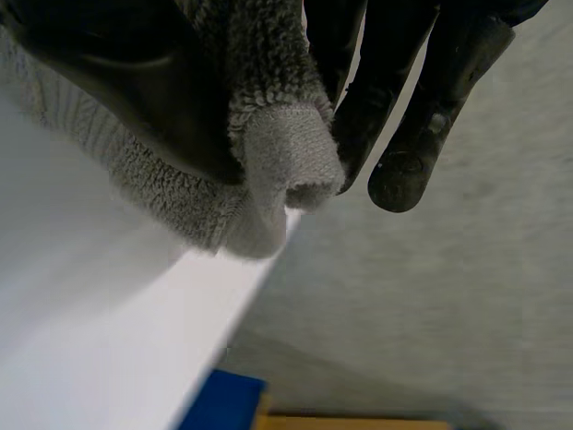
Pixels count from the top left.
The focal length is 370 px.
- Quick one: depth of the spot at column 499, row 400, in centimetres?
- about 73.4 cm
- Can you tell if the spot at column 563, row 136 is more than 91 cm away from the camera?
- no
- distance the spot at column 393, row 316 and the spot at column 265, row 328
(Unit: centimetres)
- about 28.4 cm
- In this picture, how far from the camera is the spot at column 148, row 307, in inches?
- about 9.8 in
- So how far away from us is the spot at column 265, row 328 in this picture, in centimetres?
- about 82.2 cm
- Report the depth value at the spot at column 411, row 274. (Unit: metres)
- about 0.669 m
